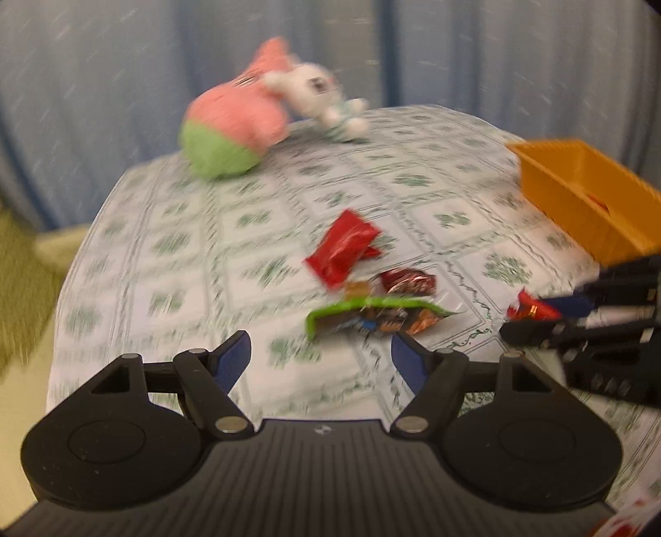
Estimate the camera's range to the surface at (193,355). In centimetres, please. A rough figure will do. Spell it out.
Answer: Nine centimetres.
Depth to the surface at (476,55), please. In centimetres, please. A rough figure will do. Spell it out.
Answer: Sixty-six centimetres.
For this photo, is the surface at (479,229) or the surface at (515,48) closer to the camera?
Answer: The surface at (479,229).
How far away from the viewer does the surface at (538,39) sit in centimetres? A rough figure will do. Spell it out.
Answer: Fifty-five centimetres.
